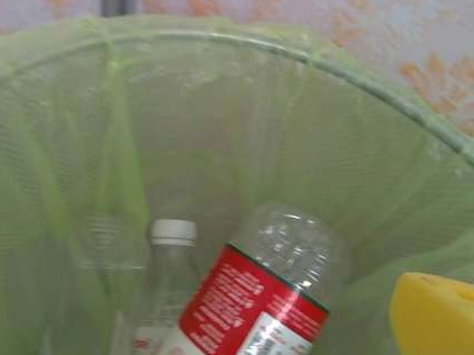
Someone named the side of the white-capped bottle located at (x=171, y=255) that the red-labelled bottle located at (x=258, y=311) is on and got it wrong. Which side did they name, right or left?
Left.
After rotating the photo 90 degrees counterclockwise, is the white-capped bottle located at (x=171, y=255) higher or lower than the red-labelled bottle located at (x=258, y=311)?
Lower.
